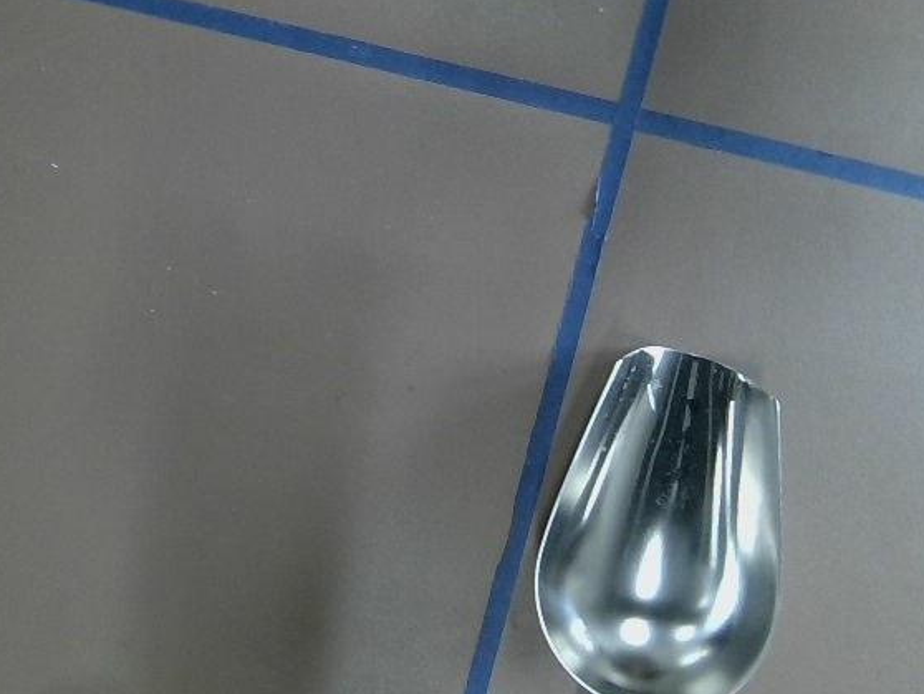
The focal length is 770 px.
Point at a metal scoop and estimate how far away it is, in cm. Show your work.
Location: (659, 547)
Opposite edges: (537, 567), (779, 567)
Apparent size = 779 - 537 = 242 px
Real size ≈ 9.9 cm
Depth = focal length × real size / apparent size = 770 × 9.9 / 242 = 31.5 cm
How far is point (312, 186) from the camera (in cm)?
33.9
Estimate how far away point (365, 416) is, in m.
0.343
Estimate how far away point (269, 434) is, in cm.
34.5
